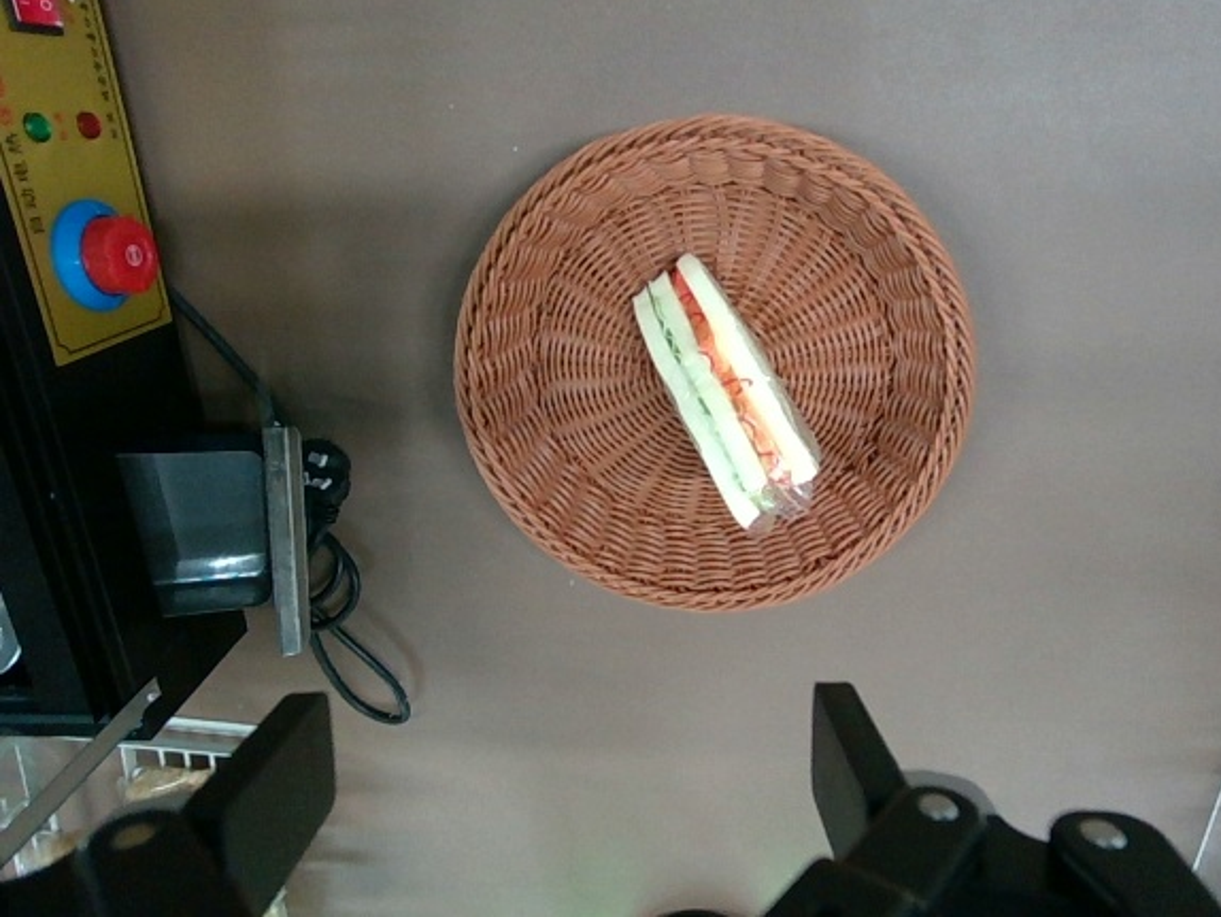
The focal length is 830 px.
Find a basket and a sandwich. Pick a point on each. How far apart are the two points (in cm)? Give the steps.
Basket: at (534, 407), depth: about 51.3 cm
Sandwich: at (724, 401), depth: about 42.6 cm
Difference across the image: about 11.4 cm
Depth difference = 51.3 - 42.6 = 8.7 cm
Total distance = sqrt(difference across the image^2 + depth difference^2) = sqrt(11.4^2 + 8.7^2) = 14.3 cm
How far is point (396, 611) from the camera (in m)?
0.591
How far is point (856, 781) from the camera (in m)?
0.120
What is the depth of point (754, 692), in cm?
60.4
